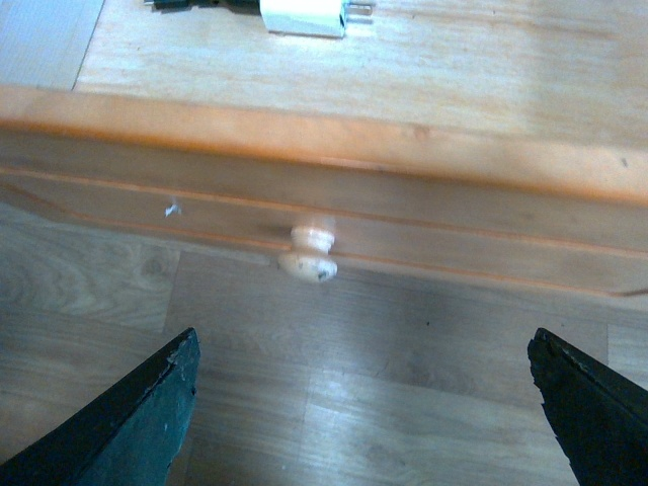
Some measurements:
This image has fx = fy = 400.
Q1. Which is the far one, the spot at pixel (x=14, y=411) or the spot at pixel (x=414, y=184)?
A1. The spot at pixel (x=14, y=411).

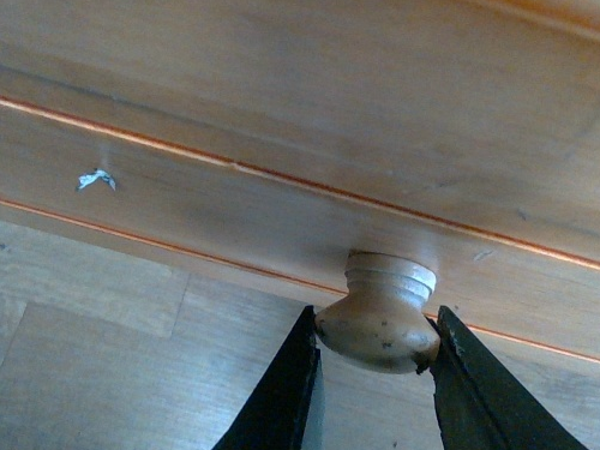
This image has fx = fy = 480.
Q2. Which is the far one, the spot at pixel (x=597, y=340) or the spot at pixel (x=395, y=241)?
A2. The spot at pixel (x=597, y=340).

